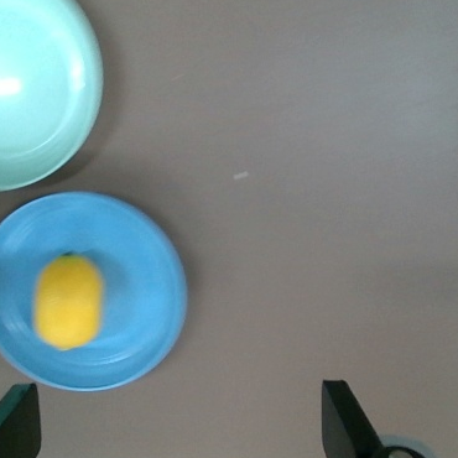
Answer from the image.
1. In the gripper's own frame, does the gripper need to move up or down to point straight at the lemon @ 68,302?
Down.
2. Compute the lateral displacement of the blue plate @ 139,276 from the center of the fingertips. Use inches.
Left 2.3in.
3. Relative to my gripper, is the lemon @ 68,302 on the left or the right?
Left.
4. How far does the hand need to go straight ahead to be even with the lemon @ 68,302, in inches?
10.0in.
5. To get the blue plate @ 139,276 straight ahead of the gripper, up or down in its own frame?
Down.
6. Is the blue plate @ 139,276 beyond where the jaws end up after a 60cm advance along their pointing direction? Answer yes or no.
No.
